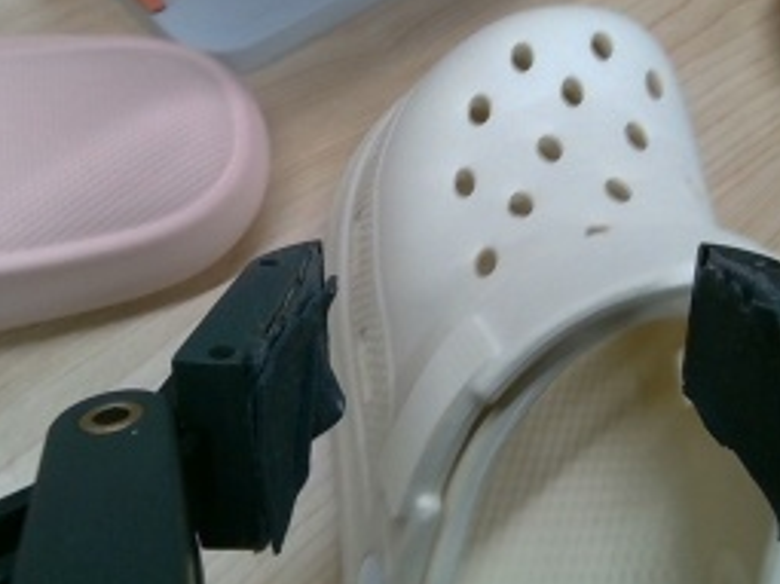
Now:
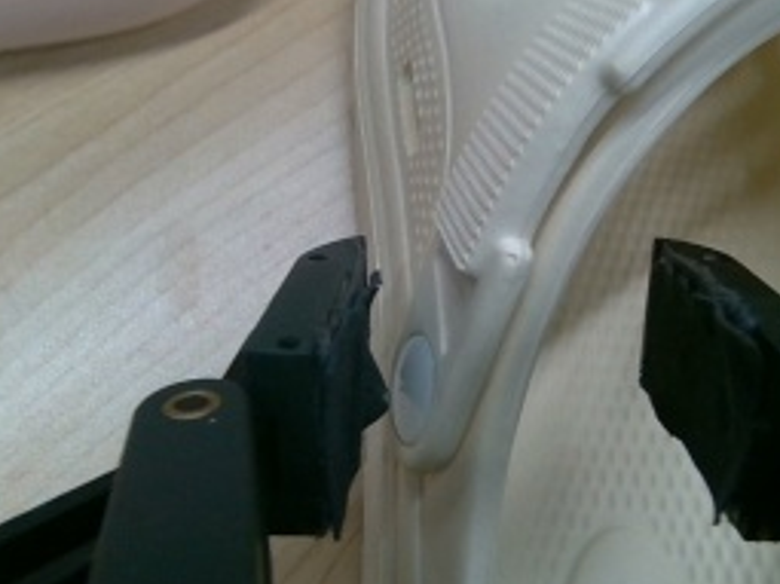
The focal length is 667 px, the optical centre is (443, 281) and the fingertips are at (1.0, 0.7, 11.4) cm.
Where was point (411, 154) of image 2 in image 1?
[367, 400]
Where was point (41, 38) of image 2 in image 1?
[82, 307]
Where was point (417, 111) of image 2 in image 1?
[370, 369]
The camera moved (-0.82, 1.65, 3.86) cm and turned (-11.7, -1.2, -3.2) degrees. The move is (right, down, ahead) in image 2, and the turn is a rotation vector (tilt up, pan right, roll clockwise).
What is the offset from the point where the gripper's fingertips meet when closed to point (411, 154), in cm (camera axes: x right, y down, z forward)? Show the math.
Match in image 1: (367, 400)
Lens distortion: small
With the camera's turn undone = (367, 400) rotated by (11.7, 1.2, 3.2) degrees = (380, 259)
Parallax in y = 259 − 154 = 105 px
Pixels from centre = 259 − 281 = -22 px
Depth = (focal length × move down − pixels from centre × move ahead) ÷ parallax = (667 × 1.65 − (-22) × 3.86) ÷ 105 = (1100.55 − (-84.92)) ÷ 105 = 1185.47 ÷ 105 = 11.3 cm
Right of the camera = (x − centre x) × depth ÷ focal length = (411 − 443) × 11.3 ÷ 667 = -0.5 cm
Down from the camera = (y − centre y) × depth ÷ focal length = (154 − 281) × 11.3 ÷ 667 = -2.2 cm
Offset = (right, down, depth) − fingertips = (-0.5, -2.2, 11.3) − (1.0, 0.7, 11.4) = (-1.5, -2.9, -0.1) cm
Between the fingers? no
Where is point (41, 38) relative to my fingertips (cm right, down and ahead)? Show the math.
Match in image 1: (82, 307)
Lens distortion: small
With the camera's turn undone = (82, 307) rotated by (11.7, 1.2, 3.2) degrees = (97, 150)
Parallax in y = 150 − 38 = 112 px
Pixels from centre = 150 − 281 = -131 px
Depth = (focal length × move down − pixels from centre × move ahead) ÷ parallax = (667 × 1.65 − (-131) × 3.86) ÷ 112 = (1100.55 − (-505.66)) ÷ 112 = 1606.21 ÷ 112 = 14.3 cm
Right of the camera = (x − centre x) × depth ÷ focal length = (41 − 443) × 14.3 ÷ 667 = -8.6 cm
Down from the camera = (y − centre y) × depth ÷ focal length = (38 − 281) × 14.3 ÷ 667 = -5.2 cm
Offset = (right, down, depth) − fingertips = (-8.6, -5.2, 14.3) − (1.0, 0.7, 11.4) = (-9.6, -5.9, 2.9) cm
Between the fingers? no
